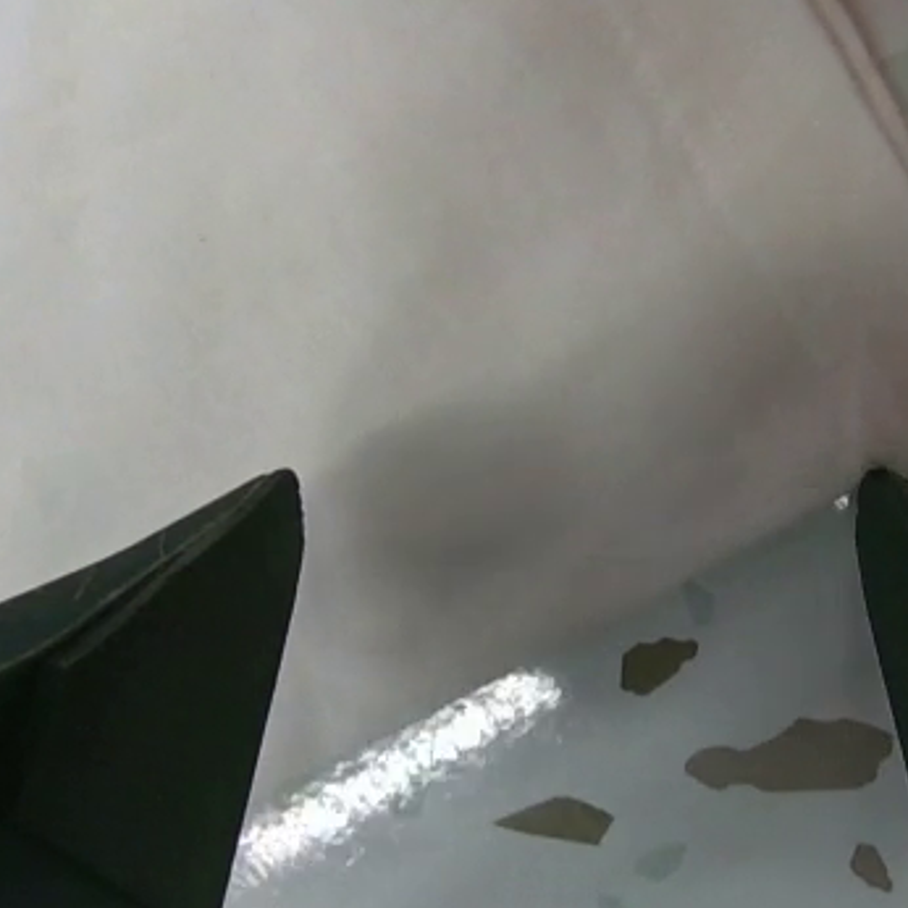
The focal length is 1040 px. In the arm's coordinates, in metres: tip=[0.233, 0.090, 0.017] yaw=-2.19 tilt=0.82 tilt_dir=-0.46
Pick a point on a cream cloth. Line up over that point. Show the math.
Cream cloth: at (366, 111)
Spot straight below the gripper: (587, 493)
Error right in the image ≈ -0.033 m
Error up in the image ≈ 0.058 m
Image right, in the arm's axes = (cos(yaw), sin(yaw)) = (cos(-2.19), sin(-2.19)) = (-0.580, -0.814)
Image up, in the arm's axes = (-sin(yaw), cos(yaw)) = (0.814, -0.580)
Move = error right * image right + error up * image up = -0.033 * (-0.580, -0.814) + 0.058 * (0.814, -0.580) = (0.066, -0.007) m
Goal = tip + move = (0.233, 0.090) + (0.066, -0.007) = (0.299, 0.083) m
Distance to move = sqrt(0.066^2 + (-0.007)^2) = 0.066 m
Lined up before the move (within 0.02 m)? 0.066 >= 0.02, so no
